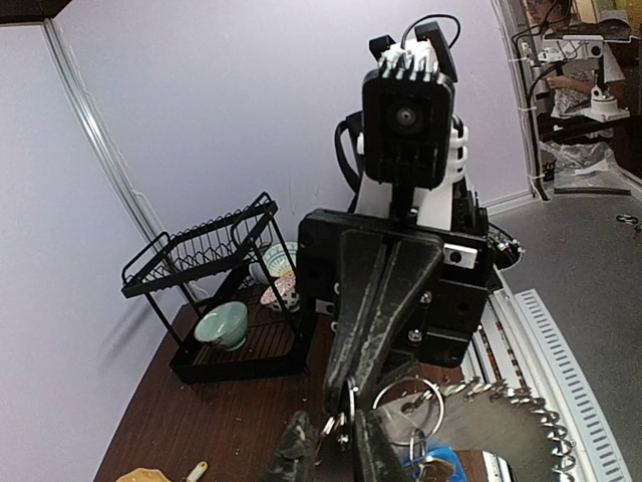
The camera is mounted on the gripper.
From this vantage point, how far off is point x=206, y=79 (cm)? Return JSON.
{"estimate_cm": 67.2}

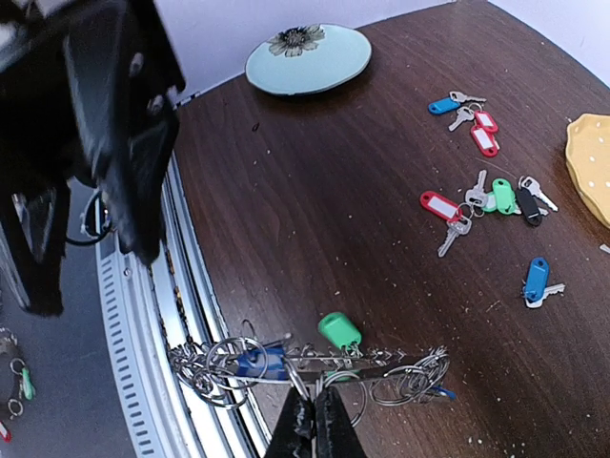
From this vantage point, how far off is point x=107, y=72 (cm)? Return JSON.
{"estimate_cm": 7.1}

